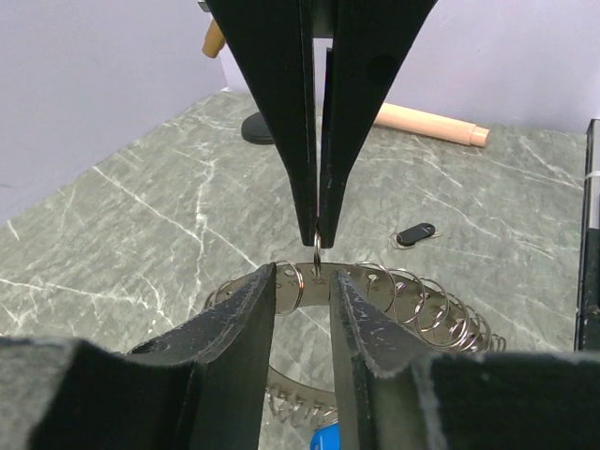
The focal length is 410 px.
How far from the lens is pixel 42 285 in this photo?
18.78 inches

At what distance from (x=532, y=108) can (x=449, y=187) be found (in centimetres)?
25.1

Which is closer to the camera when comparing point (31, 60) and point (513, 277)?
point (513, 277)

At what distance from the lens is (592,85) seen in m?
0.569

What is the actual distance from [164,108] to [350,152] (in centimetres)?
75.3

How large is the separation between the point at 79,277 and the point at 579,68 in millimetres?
727

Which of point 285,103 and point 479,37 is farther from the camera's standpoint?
point 479,37

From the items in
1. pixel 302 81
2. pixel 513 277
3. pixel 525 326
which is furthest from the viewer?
pixel 513 277

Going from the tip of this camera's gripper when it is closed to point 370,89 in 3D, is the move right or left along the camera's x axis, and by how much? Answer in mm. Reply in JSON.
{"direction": "right", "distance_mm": 17}

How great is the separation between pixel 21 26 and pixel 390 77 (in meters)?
0.646

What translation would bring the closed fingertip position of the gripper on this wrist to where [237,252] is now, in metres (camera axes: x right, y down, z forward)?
(-0.073, 0.014, 0.326)

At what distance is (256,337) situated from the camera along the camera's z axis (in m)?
0.101

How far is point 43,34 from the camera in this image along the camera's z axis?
58.2 centimetres

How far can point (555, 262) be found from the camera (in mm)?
399

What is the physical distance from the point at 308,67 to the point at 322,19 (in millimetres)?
11

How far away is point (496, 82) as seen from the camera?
24.81 inches

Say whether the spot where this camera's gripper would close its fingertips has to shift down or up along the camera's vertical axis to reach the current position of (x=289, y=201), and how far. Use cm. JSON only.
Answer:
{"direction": "up", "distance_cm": 5.0}

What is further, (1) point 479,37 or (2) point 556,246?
(1) point 479,37

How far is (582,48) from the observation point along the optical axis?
0.546 meters

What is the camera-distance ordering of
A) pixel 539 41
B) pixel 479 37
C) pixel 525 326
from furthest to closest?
pixel 479 37 > pixel 539 41 > pixel 525 326

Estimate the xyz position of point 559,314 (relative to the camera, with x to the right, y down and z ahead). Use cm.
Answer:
(23.5, 8.1, 35.3)

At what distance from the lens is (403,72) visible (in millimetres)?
696

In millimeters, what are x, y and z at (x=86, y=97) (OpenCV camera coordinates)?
(-338, -203, 656)

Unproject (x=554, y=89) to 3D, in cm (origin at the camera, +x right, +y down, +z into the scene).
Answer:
(38.9, -20.7, 59.7)

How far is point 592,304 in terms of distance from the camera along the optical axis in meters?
0.354

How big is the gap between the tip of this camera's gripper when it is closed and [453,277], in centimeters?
29.8

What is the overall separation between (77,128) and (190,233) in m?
0.305
